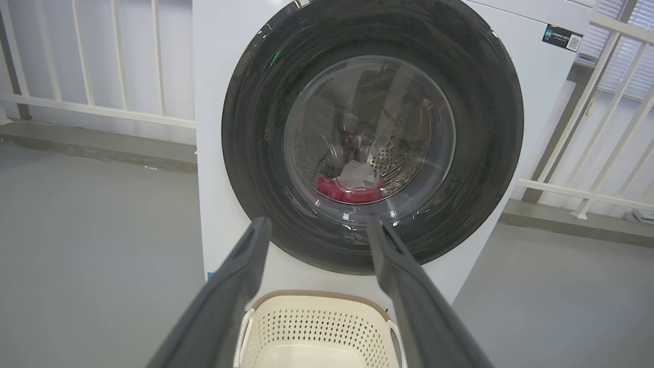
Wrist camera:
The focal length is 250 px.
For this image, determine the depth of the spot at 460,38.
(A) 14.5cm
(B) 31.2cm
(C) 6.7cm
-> (B)
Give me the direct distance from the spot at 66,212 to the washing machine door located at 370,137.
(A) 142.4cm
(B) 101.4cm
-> (B)
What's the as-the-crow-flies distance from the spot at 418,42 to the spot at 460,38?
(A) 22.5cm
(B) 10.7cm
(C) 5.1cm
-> (C)
